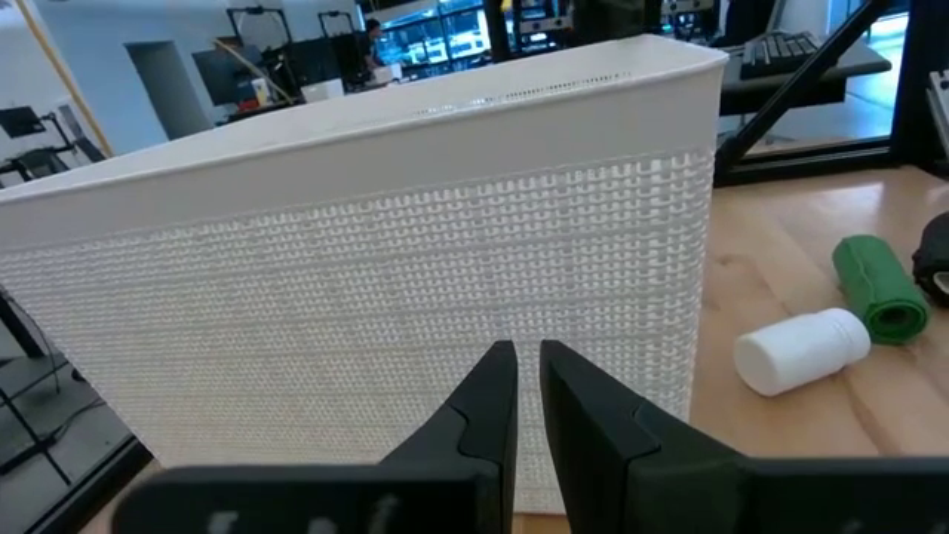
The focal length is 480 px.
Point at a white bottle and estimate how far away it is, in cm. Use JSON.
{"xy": [798, 349], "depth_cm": 29.0}
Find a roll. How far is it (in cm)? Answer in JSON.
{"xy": [887, 304], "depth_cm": 30.8}
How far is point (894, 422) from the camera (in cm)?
26.6
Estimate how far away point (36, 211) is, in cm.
20.6
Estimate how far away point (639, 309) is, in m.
0.178
